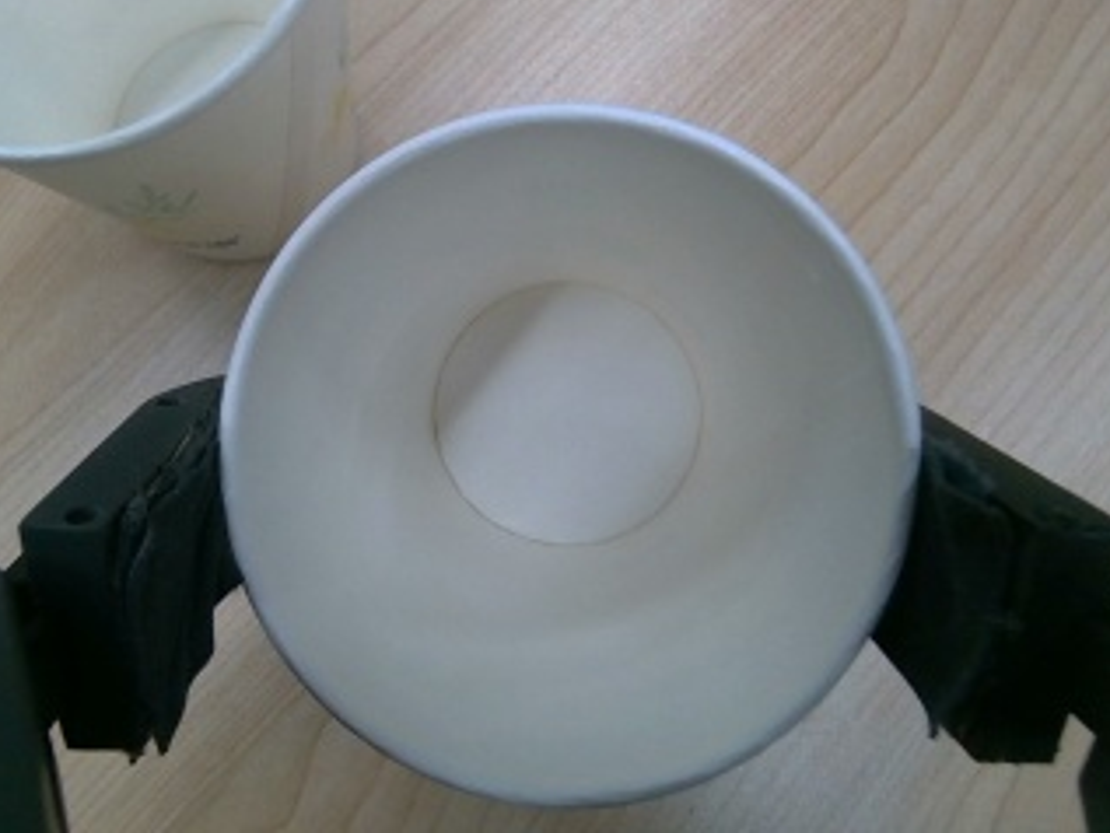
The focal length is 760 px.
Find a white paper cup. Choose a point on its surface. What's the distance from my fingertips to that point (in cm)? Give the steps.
Where the fingertips would meet: pixel (511, 426), depth: about 11.2 cm
White paper cup: pixel (562, 428), depth: about 13.0 cm
Forward = object depth - fingertip depth = 13.0 - 11.2 = 1.8 cm
Right of the fingertips: about 1.0 cm
Down from the fingertips: about 0.1 cm
Total distance = sqrt(forward^2 + right^2 + down^2) = sqrt(1.8^2 + 1.0^2 + 0.1^2) = 2.1 cm
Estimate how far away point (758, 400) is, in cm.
9.9
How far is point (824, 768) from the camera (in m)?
0.155
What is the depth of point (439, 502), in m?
0.123
